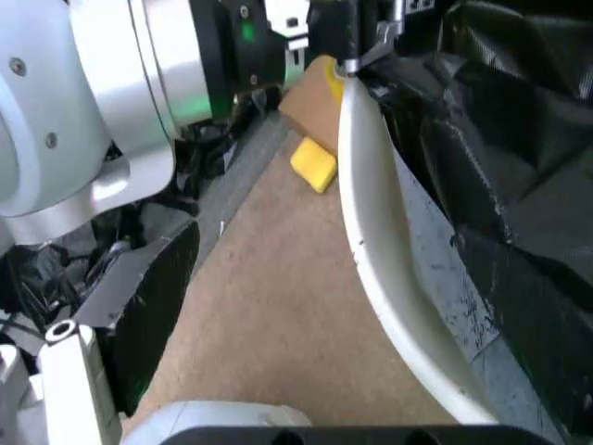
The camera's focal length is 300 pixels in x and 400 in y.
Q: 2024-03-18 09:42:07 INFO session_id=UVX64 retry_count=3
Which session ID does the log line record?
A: The session ID in the log line is UVX64.
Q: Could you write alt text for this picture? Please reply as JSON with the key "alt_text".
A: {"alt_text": "A robot arm above a brown surface, with a long curved white object, a small yellow block and shiny black plastic sheeting around the edges."}
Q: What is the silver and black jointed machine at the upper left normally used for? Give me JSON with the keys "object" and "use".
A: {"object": "robot arm", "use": "moving and handling objects automatically"}
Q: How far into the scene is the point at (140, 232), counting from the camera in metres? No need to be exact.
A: Approx. 1.07 m
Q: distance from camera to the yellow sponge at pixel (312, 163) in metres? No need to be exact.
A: Approx. 0.67 m
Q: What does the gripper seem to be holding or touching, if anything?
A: Seemingly the long curved white object
